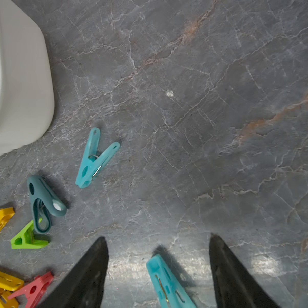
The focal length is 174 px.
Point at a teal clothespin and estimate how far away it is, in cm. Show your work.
Pixel: (167, 282)
Opposite edges: (157, 294), (177, 280)
Size in pixels = sqrt((177 - 157)^2 + (294 - 280)^2) = 24 px
Actual size: about 2.1 cm
Distance = focal length * actual size / size in pixels = 174 * 2.1 / 24 = 15.2 cm
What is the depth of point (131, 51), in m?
0.173
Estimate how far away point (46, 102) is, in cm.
17.6
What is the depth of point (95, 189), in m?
0.175
